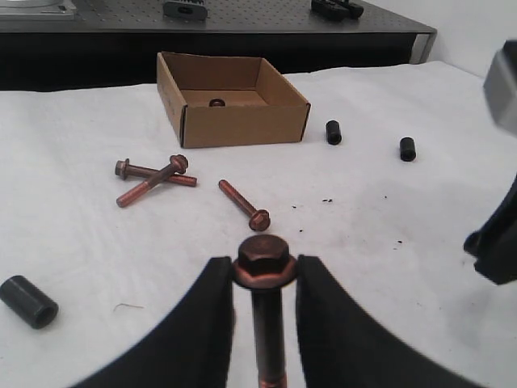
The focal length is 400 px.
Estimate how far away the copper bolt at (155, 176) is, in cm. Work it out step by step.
True size ~ 7.0 cm
Opposite edges: (116, 199), (186, 159)
Apparent size = sqrt((186 - 116)**2 + (199 - 159)**2) = 81 px
Depth = focal length * true size / apparent size = 400 * 7.0 / 81 = 34.6 cm
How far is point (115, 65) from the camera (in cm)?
55.8
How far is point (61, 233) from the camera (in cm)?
30.1
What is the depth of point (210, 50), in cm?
62.1
